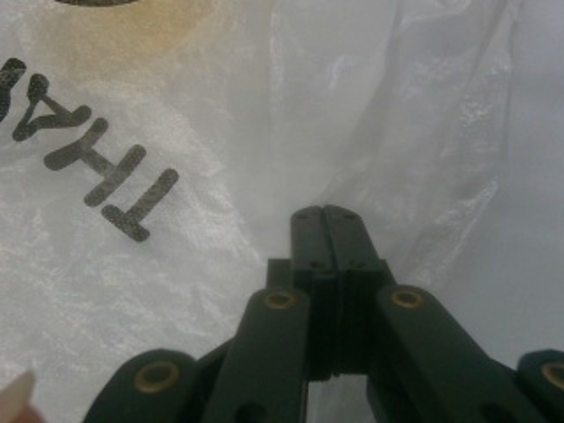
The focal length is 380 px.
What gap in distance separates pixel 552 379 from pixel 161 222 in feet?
0.46

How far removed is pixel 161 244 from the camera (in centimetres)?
15.6

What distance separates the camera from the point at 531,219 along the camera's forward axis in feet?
0.47

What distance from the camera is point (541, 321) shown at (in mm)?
132

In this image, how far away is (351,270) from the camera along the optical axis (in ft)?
0.25

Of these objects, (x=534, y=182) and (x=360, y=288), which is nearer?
(x=360, y=288)

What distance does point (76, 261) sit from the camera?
0.508 feet

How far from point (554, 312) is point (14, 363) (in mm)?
185

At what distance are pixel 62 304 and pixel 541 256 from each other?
0.18 metres

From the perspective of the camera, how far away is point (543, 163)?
147 mm

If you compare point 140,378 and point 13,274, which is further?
point 13,274

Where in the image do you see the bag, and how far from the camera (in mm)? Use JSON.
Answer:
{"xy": [48, 265], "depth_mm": 155}

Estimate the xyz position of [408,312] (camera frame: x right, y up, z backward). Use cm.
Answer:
(2.2, -1.8, -6.6)

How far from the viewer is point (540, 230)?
0.14 metres

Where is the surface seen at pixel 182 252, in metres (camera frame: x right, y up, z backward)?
(-0.039, -0.016, -0.153)

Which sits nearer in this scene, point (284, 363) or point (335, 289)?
point (284, 363)

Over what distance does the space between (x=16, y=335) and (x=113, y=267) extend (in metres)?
0.04

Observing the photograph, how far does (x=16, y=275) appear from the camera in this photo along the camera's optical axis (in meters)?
0.15
